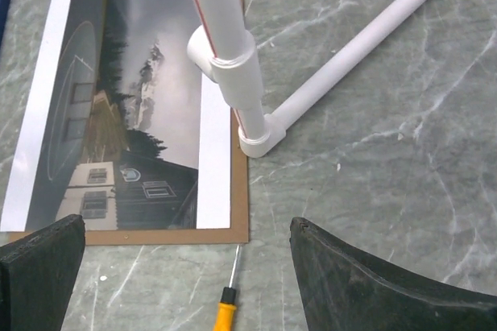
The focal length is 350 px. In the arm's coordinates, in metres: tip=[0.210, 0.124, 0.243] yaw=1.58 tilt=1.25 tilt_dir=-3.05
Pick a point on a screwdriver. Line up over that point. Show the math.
Screwdriver: pixel (223, 326)
Going straight down, the gripper lands at: (252, 276)
Error right in the image ≈ -0.028 m
Error up in the image ≈ -0.048 m
Image right, in the arm's axes = (cos(yaw), sin(yaw)) = (cos(1.58), sin(1.58)) = (-0.009, 1.000)
Image up, in the arm's axes = (-sin(yaw), cos(yaw)) = (-1.000, -0.009)
Move = error right × image right + error up × image up = -0.028 × (-0.009, 1.000) + (-0.048) × (-1.000, -0.009) = (0.048, -0.028) m
Goal = tip + move = (0.210, 0.124) + (0.048, -0.028) = (0.258, 0.096) m
Distance to move = √(0.048² + (-0.028)²) = 0.056 m
Lined up before the move (within 0.02 m)? 0.056 ≥ 0.02, so no
